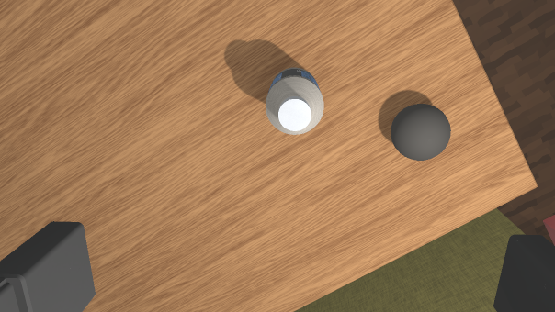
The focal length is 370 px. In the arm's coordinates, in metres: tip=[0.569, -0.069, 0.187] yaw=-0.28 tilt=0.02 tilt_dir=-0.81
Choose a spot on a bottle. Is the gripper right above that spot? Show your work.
Bottle: pixel (294, 102)
Where the gripper would land: (293, 89)
Error right in the picture ~ 0.001 m
Error up in the picture ~ -0.008 m
Picture right, in the arm's axes = (cos(yaw), sin(yaw)) = (cos(-0.28), sin(-0.28)) = (0.961, -0.276)
Picture up, in the arm's axes = (-sin(yaw), cos(yaw)) = (0.276, 0.961)
Move = error right * picture right + error up * picture up = 0.001 * (0.961, -0.276) + (-0.008) * (0.276, 0.961) = (-0.001, -0.008) m
New position = tip + move = (0.569, -0.069) + (-0.001, -0.008) = (0.568, -0.077) m
Distance to move = sqrt((-0.001)**2 + (-0.008)**2) = 0.008 m
Lined up (within 0.02 m)? 0.008 < 0.02, so yes
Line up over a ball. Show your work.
Ball: pixel (420, 131)
Where the gripper would land: (293, 89)
Error right in the picture ~ 0.139 m
Error up in the picture ~ -0.049 m
Picture right, in the arm's axes = (cos(yaw), sin(yaw)) = (cos(-0.28), sin(-0.28)) = (0.961, -0.276)
Picture up, in the arm's axes = (-sin(yaw), cos(yaw)) = (0.276, 0.961)
Move = error right * picture right + error up * picture up = 0.139 * (0.961, -0.276) + (-0.049) * (0.276, 0.961) = (0.120, -0.085) m
New position = tip + move = (0.569, -0.069) + (0.120, -0.085) = (0.689, -0.154) m
Distance to move = sqrt(0.120**2 + (-0.085)**2) = 0.147 m
Lined up before the move (within 0.02 m)? 0.147 >= 0.02, so no
